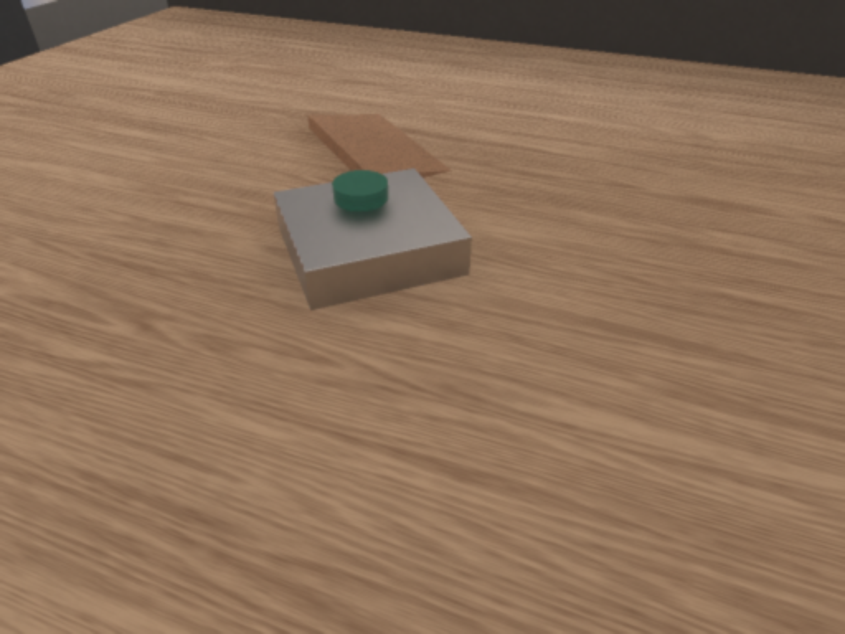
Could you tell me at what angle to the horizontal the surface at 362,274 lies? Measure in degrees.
90°
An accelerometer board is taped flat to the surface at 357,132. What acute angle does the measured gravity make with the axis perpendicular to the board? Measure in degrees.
10°
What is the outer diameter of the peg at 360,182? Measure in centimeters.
3.8 cm
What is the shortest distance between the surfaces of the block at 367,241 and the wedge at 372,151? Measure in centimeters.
3.2 cm
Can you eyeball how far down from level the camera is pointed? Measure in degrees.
39°
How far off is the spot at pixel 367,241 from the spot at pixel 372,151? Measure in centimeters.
17.8 cm
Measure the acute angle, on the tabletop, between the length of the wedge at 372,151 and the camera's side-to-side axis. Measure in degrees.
62°
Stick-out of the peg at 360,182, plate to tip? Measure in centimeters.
1.2 cm
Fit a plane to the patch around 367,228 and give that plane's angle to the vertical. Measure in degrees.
90°
